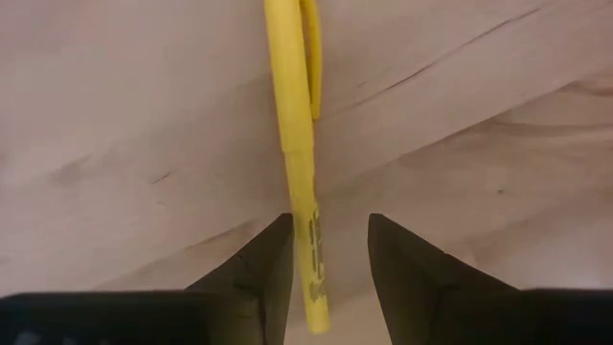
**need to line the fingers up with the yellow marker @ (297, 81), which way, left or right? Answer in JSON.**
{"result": "left"}

